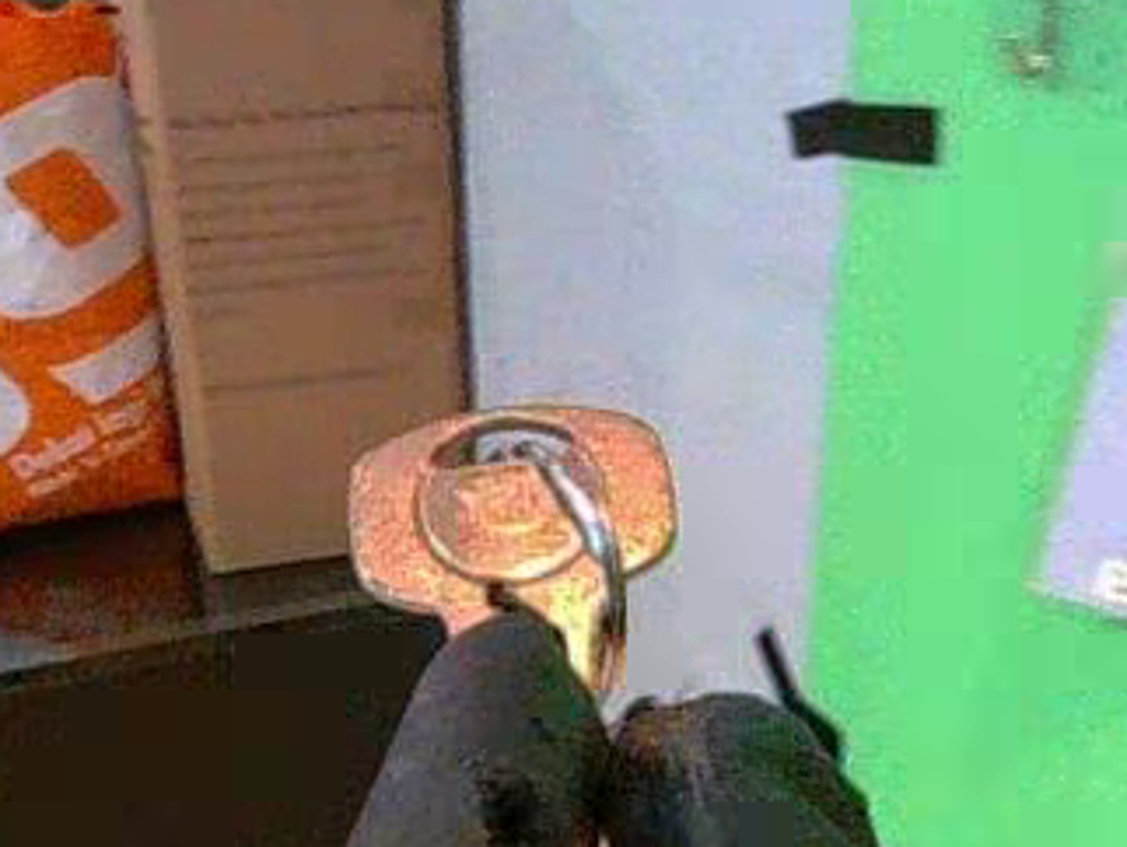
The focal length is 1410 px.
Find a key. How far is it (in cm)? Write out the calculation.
Pixel: (540, 509)
Endpoints: (372, 451), (646, 569)
Span in pixels = √((646 − 372)² + (569 − 451)²) = 298 px
Real span ≈ 2.6 cm
Depth = focal length × real span / span in pixels = 1410 × 2.6 / 298 = 12.3 cm
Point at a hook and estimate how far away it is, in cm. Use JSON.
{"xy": [1030, 57], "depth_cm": 38.1}
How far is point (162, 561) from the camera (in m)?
0.864
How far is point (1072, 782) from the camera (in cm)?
41.6
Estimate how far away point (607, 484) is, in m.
0.121
